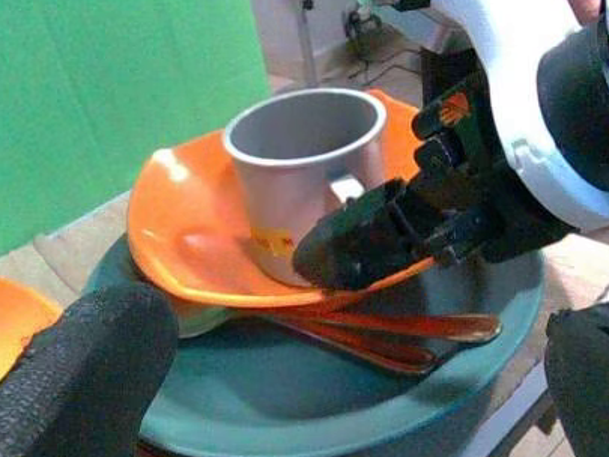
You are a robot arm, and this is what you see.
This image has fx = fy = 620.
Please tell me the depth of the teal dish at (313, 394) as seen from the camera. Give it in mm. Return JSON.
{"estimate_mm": 271}
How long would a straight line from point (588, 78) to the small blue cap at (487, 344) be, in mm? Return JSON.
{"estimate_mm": null}
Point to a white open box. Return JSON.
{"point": null}
